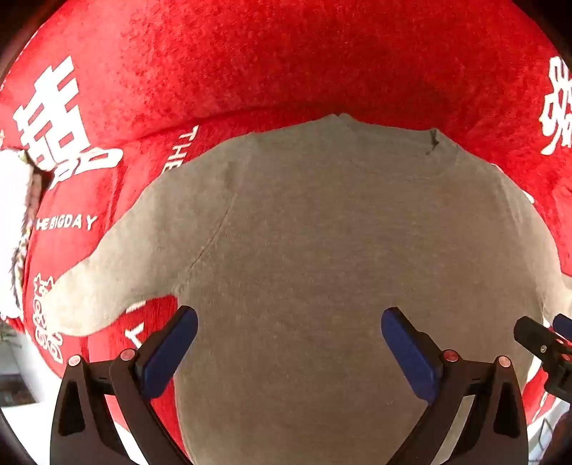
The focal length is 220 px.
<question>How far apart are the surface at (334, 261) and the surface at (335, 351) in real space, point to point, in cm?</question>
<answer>Approximately 6.7 cm</answer>
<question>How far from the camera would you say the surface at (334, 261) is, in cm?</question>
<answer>Approximately 16.1 cm</answer>
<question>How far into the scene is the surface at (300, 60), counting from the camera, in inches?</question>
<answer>Approximately 5.7 in</answer>
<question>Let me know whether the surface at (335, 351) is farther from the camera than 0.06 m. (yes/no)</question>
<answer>Yes</answer>
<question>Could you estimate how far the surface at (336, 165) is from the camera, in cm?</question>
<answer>Approximately 18.9 cm</answer>
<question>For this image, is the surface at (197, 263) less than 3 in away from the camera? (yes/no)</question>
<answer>No</answer>
